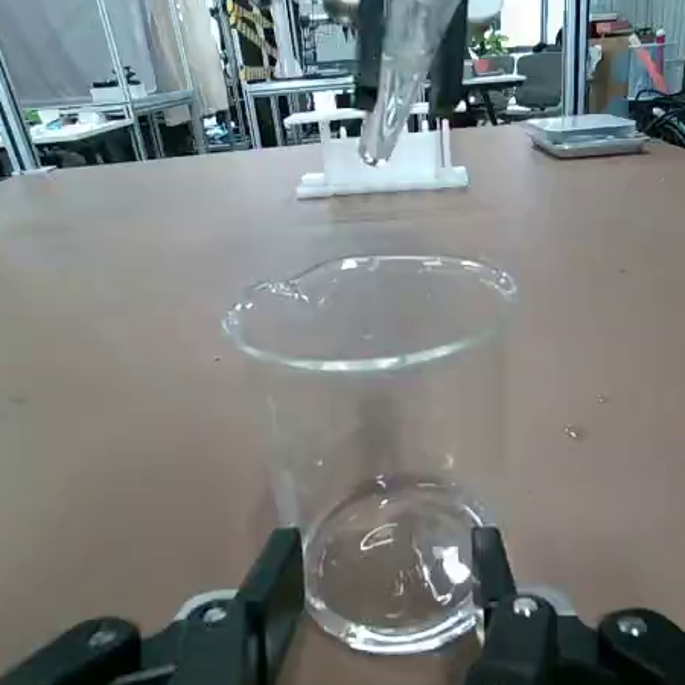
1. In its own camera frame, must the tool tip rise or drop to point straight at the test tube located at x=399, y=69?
up
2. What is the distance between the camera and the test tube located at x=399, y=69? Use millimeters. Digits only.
307
